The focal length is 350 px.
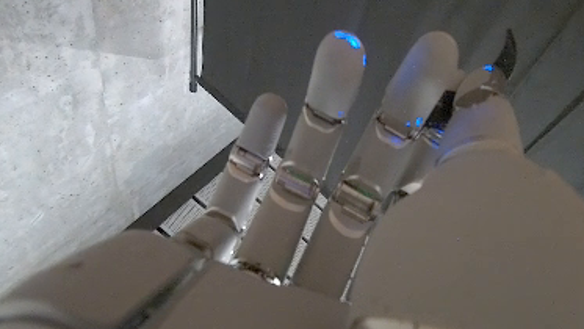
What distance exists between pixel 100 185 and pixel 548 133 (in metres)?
1.215

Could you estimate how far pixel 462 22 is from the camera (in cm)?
57.1

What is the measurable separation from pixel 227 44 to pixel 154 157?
589mm

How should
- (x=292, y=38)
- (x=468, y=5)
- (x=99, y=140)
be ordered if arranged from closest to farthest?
(x=468, y=5) → (x=292, y=38) → (x=99, y=140)

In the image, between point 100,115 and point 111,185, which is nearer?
point 100,115

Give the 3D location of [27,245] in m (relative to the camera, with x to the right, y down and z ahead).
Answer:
(-0.744, 0.220, 1.067)

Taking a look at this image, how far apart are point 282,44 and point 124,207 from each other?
91.3 centimetres

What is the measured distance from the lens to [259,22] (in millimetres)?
835

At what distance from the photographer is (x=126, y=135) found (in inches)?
44.69

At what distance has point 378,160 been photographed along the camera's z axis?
4.56 inches

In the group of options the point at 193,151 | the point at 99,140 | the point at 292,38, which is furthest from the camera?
the point at 193,151

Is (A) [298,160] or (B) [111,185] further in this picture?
(B) [111,185]

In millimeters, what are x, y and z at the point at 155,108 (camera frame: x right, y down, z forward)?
(-420, -153, 1179)

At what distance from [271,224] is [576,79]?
0.608 m

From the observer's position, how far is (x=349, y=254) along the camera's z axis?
0.359 ft

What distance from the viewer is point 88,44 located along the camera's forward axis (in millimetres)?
848

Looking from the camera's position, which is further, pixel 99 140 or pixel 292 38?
pixel 99 140

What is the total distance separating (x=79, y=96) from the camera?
909 millimetres

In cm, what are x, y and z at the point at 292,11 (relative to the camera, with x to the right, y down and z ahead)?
(0.6, -28.9, 76.6)

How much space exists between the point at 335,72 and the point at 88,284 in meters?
0.085

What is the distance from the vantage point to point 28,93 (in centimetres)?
80.2

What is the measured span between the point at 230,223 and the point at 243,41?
82.0cm

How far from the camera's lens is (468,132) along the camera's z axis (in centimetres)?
8.3
